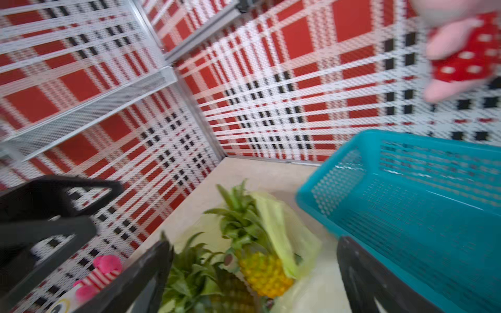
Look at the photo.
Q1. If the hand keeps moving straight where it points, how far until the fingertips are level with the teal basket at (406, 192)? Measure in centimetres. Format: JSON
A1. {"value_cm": 24.6}

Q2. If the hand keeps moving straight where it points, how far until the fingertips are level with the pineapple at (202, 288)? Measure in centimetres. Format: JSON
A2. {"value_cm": 7.2}

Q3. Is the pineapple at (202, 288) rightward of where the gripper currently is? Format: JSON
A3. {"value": false}

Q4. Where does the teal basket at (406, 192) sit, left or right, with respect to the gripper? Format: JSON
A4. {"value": "right"}

